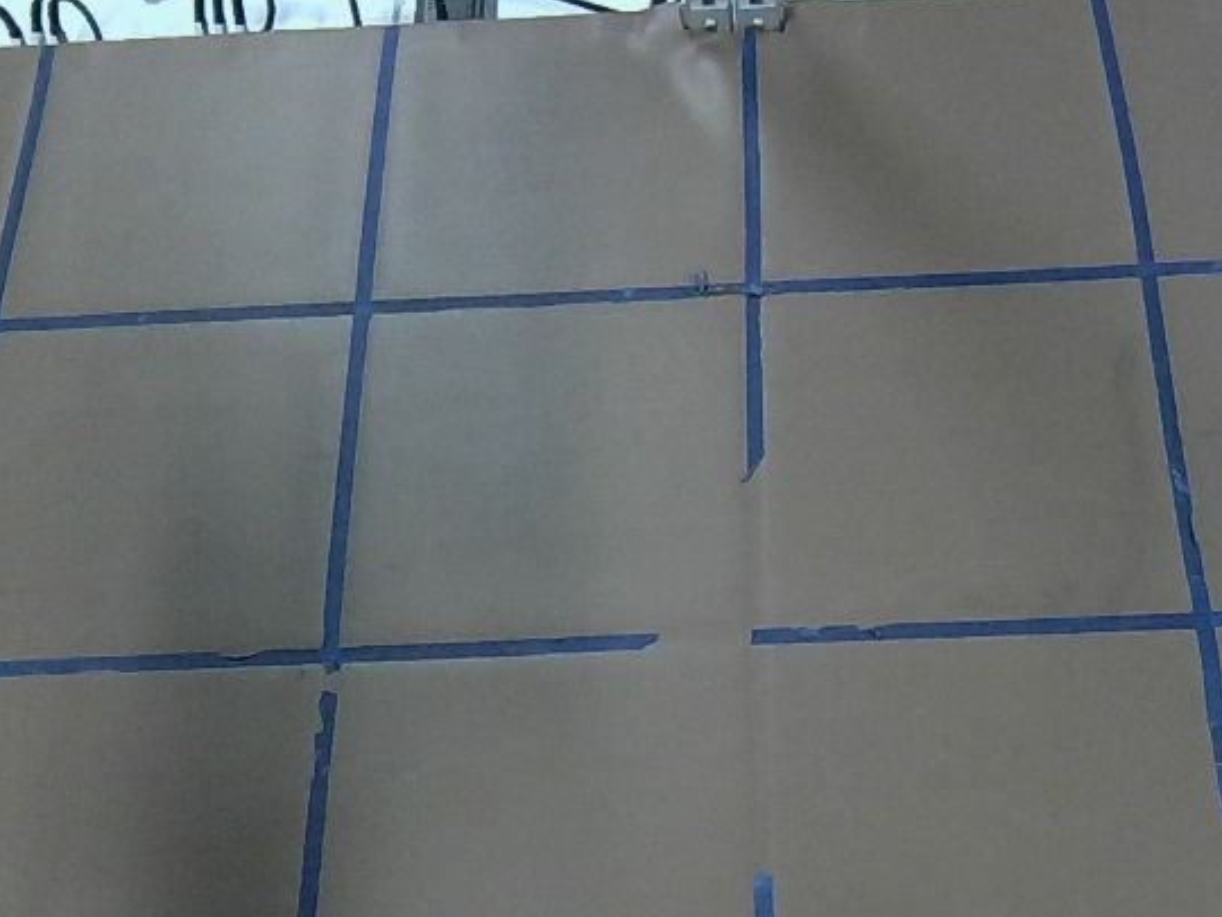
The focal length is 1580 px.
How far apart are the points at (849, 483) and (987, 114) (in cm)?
29.5
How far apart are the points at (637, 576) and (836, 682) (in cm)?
13.2
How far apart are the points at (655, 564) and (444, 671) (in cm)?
13.3
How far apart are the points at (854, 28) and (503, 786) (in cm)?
57.2
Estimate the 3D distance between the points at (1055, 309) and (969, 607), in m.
0.207
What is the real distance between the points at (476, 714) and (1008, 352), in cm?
38.3
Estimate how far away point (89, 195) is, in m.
1.041
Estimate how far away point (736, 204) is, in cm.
100.9
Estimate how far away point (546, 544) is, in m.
0.914
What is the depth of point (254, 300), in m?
0.999
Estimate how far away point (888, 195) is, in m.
1.004
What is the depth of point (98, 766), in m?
0.874
